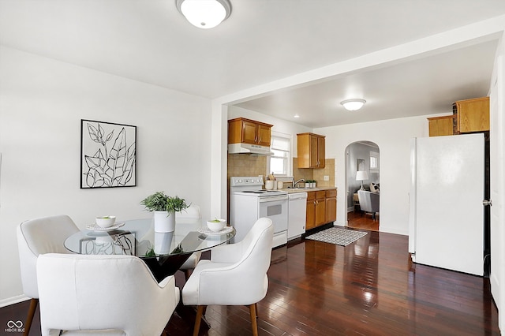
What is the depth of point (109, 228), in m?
2.232
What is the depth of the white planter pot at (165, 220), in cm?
219.9
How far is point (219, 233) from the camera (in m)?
2.199
